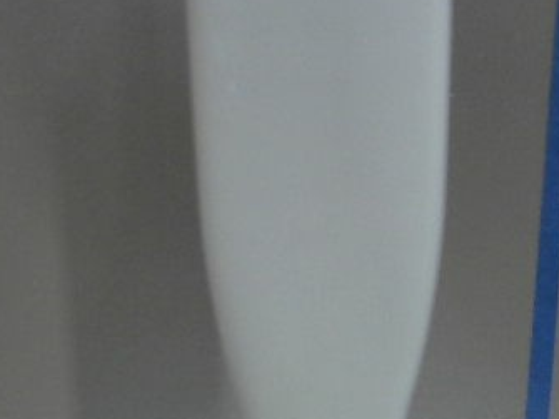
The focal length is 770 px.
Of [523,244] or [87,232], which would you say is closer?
[87,232]

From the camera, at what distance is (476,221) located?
303mm

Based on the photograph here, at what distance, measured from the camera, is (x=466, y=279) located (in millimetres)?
306

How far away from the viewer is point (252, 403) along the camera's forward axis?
118 mm

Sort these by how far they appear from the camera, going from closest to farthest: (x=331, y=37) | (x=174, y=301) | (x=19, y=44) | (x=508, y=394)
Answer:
(x=331, y=37) → (x=19, y=44) → (x=174, y=301) → (x=508, y=394)

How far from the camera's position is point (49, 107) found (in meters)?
0.274

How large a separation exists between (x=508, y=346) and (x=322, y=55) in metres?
0.235

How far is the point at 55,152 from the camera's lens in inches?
10.90

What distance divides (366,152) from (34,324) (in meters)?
0.209

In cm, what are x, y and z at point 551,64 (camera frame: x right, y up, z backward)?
(10.2, 5.4, -29.8)

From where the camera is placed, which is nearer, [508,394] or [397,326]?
[397,326]

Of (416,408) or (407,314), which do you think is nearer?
(407,314)

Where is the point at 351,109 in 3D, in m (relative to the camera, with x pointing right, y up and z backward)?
(0.010, 0.014, -0.110)

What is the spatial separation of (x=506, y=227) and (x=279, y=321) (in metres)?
0.211

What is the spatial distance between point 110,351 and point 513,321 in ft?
0.525

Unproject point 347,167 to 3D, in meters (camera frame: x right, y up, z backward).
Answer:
(0.010, 0.006, -0.111)

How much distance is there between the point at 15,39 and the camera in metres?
0.269

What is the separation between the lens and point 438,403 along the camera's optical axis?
1.027 feet

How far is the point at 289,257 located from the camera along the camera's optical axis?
11.2cm

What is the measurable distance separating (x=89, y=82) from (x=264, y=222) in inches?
7.14

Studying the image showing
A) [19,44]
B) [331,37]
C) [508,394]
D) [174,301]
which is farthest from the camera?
[508,394]

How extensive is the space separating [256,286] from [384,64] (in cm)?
3.7

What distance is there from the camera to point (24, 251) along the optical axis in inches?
11.04
